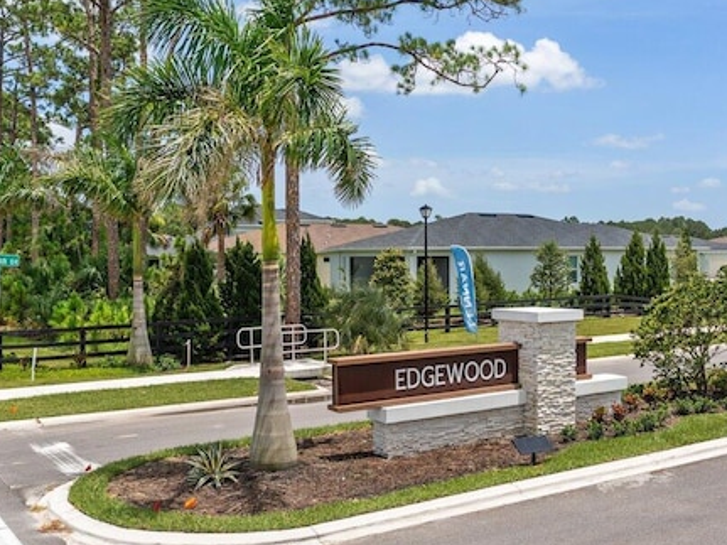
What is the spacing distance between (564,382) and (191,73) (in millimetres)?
5900

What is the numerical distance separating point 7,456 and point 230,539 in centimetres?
579

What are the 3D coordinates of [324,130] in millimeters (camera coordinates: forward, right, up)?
(8718, -417, 1536)

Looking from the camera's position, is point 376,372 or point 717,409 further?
point 717,409

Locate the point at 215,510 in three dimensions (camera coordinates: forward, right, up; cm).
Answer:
(772, -143, -230)

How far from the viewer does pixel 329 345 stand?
71.5 ft

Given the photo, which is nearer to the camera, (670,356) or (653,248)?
(670,356)

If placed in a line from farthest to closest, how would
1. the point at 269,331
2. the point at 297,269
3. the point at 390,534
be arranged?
the point at 297,269 → the point at 269,331 → the point at 390,534

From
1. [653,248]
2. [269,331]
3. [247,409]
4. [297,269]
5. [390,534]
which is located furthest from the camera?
[653,248]

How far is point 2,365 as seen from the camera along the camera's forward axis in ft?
64.7

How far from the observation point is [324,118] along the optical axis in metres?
8.82

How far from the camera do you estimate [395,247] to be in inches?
1429

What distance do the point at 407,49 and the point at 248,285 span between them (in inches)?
303

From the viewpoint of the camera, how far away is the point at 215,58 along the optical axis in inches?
349

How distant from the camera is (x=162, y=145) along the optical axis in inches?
326

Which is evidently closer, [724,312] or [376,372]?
[376,372]

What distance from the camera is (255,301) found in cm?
2219

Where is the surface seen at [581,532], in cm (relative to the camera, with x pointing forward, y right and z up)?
(680, 189, -226)

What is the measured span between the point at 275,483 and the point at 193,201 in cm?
305

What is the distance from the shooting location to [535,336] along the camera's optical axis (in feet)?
32.4

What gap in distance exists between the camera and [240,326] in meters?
21.8

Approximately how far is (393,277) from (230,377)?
598 inches

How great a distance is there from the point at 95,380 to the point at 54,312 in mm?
8887
